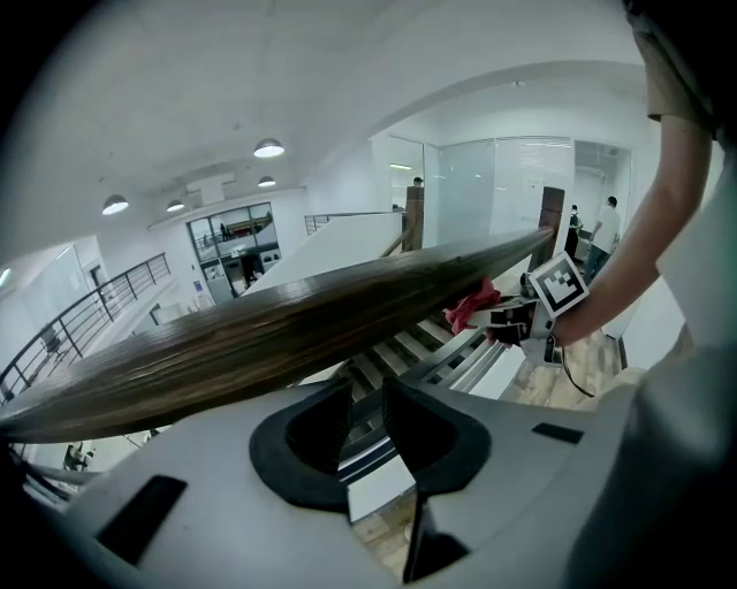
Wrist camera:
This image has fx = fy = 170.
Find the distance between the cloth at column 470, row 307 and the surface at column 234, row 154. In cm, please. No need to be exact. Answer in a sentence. As the crow flies, the cloth at column 470, row 307 to the surface at column 234, row 154 is 652 centimeters.
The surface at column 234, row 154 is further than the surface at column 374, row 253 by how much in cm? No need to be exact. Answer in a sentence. Taking the surface at column 374, row 253 as the reference, the surface at column 234, row 154 is farther away by 145 centimeters.
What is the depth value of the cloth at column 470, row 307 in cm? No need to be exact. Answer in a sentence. Relative to the camera, the cloth at column 470, row 307 sits at a depth of 25 centimeters.
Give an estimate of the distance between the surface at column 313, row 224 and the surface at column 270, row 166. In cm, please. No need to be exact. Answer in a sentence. The actual distance between the surface at column 313, row 224 and the surface at column 270, row 166 is close to 266 centimeters.
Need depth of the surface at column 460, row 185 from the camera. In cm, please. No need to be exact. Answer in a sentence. The surface at column 460, row 185 has a depth from the camera of 303 centimeters.
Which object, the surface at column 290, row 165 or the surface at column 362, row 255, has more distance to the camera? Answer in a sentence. Between the surface at column 290, row 165 and the surface at column 362, row 255, the greater distance from the camera belongs to the surface at column 290, row 165.
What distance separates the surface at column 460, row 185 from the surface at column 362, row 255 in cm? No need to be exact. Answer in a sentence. Measured point to point, the surface at column 460, row 185 and the surface at column 362, row 255 are 286 centimeters apart.
